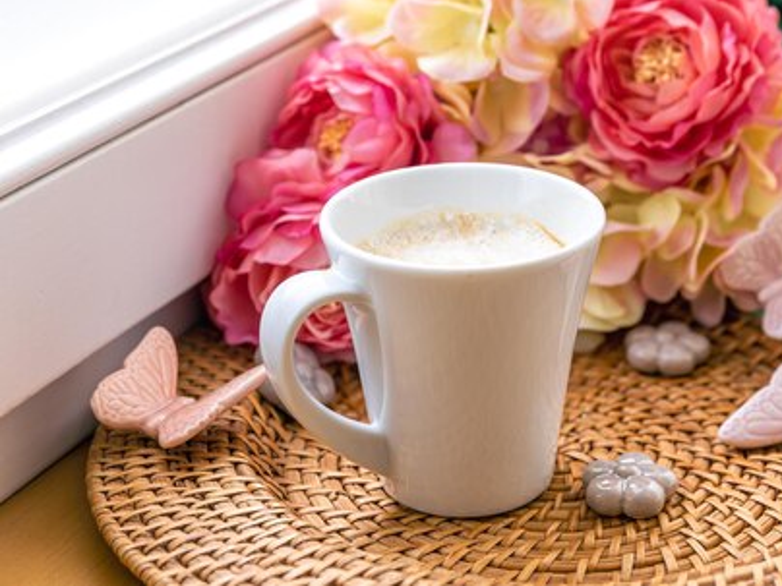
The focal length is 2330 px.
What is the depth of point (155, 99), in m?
0.775
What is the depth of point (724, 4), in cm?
82.1
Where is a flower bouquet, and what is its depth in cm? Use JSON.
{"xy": [544, 76], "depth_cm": 81.4}
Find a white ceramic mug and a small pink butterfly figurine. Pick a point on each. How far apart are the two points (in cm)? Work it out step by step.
White ceramic mug: at (448, 337), depth ≈ 68.6 cm
Small pink butterfly figurine: at (161, 397), depth ≈ 74.2 cm
Gap in the image plane ≈ 9.8 cm
Depth gap = 74.2 - 68.6 = 5.6 cm
Straight-line distance = √(gap in the image plane² + depth gap²) = √(9.8² + 5.6²) = 11.3 cm
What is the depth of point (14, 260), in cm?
71.9
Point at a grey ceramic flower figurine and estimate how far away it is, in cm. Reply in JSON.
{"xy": [628, 486], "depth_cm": 72.5}
